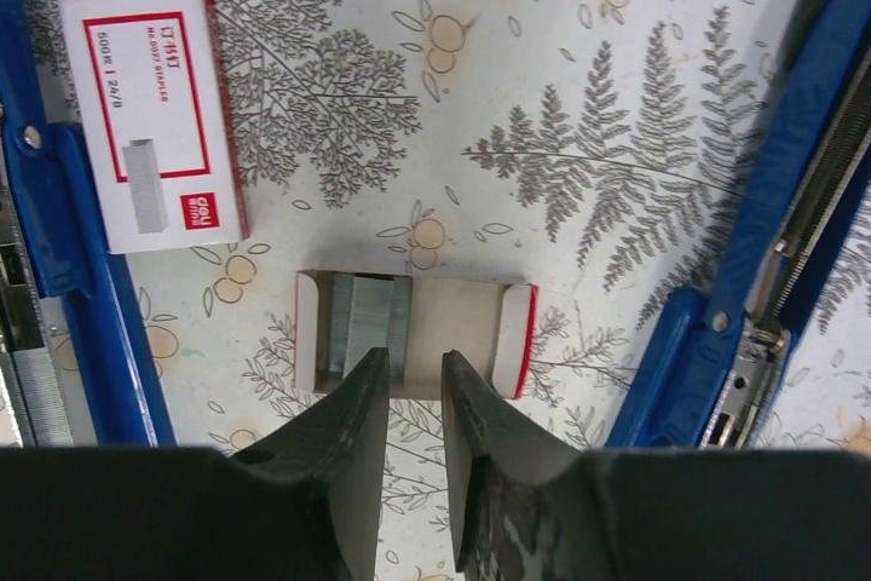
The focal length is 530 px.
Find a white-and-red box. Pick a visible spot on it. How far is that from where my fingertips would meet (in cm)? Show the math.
Where the fingertips would meet: at (414, 361), depth ≈ 14.9 cm
White-and-red box: at (150, 84), depth ≈ 14.2 cm
Ahead = object depth − fingertip depth = 14.2 − 14.9 = -0.7 cm
Right of the fingertips ≈ -7.2 cm
Down from the fingertips ≈ -7.6 cm
Straight-line distance = √(ahead² + right² + down²) = √((-0.7)² + (-7.2)² + (-7.6)²) = 10.5 cm
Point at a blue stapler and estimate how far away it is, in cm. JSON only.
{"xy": [11, 172], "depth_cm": 13.1}
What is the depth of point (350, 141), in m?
0.160
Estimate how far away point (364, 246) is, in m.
0.166
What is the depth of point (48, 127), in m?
0.146
